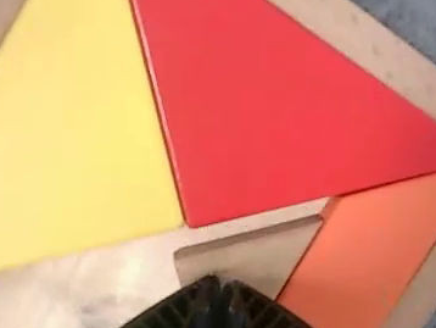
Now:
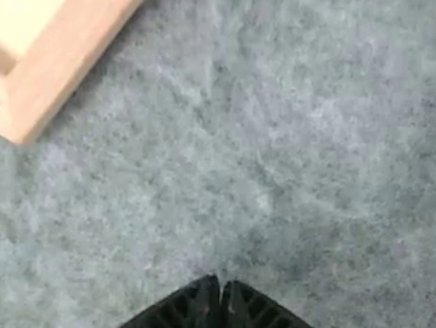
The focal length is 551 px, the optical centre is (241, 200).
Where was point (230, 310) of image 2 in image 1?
on the gripper
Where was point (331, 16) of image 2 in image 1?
out of view
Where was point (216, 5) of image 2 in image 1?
out of view
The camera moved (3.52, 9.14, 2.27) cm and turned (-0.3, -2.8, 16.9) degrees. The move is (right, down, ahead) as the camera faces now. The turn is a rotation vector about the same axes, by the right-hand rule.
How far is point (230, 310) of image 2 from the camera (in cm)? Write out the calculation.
Match in image 1: it moves with the camera, so can't triangulate
Depth ≈ 11.5 cm
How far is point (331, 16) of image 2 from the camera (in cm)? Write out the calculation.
Match in image 1: out of view, so can't triangulate
Depth ≈ 12.7 cm
